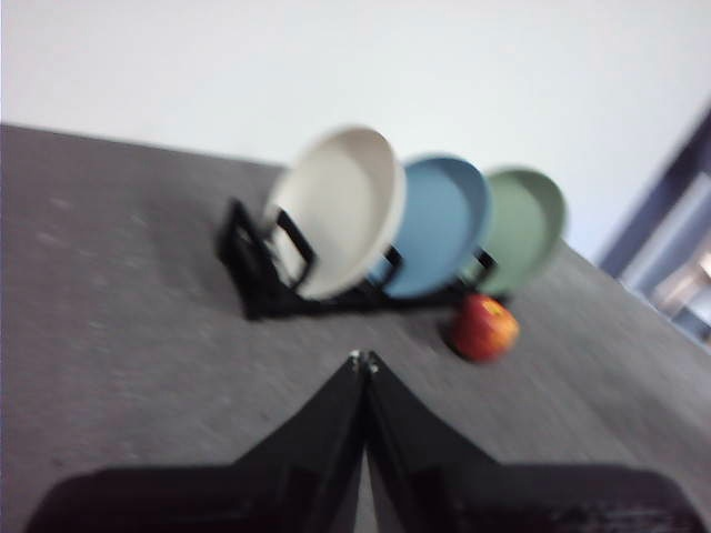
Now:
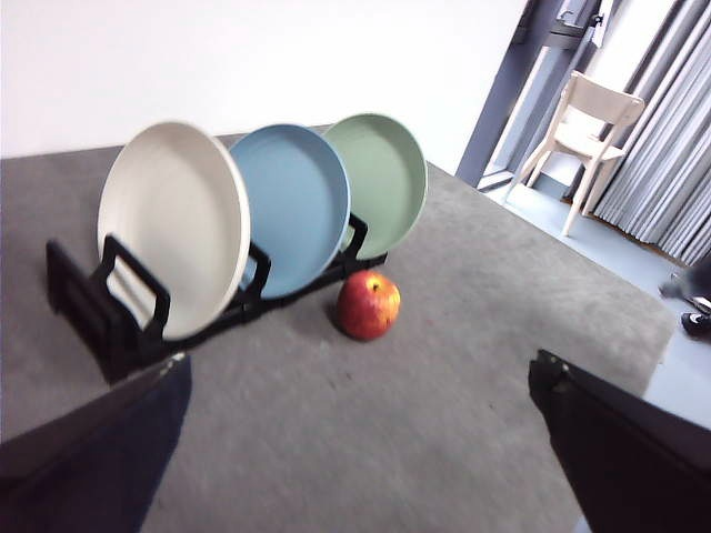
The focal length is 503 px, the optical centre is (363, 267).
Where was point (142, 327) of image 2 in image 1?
[286, 283]
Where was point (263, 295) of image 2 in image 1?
[386, 291]
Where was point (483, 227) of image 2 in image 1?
[612, 309]
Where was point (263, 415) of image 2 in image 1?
hidden
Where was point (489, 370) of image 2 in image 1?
[594, 429]
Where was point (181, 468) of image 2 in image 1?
[288, 397]
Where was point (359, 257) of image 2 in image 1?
[479, 289]
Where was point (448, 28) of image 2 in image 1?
[607, 127]
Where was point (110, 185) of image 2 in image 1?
[288, 172]
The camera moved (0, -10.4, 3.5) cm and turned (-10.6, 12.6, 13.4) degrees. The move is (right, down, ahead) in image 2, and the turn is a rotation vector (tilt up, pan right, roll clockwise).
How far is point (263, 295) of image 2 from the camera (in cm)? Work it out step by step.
In image 1: (386, 291)
Lens distortion: small
Without the rotation = (386, 291) rotated by (10.6, -12.6, -13.4) degrees = (269, 205)
Shift in y = 205 - 295 = -90 px
Pixels from centre = 205 - 267 = -62 px
Depth = (focal length * move down - pixels from centre * move ahead) / shift = (503 * (-10.4) - (-62) * 3.5) / (-90) = (-5231.2 - (-217)) / (-90) = -5014.2 / (-90) = 55.7 cm
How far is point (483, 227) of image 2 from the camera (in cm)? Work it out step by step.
In image 1: (612, 309)
Lens distortion: small
Without the rotation = (612, 309) rotated by (10.6, -12.6, -13.4) degrees = (481, 174)
Shift in y = 174 - 227 = -53 px
Pixels from centre = 174 - 267 = -93 px
Depth = (focal length * move down - pixels from centre * move ahead) / shift = (503 * (-10.4) - (-93) * 3.5) / (-53) = (-5231.2 - (-325.5)) / (-53) = -4905.7 / (-53) = 92.6 cm
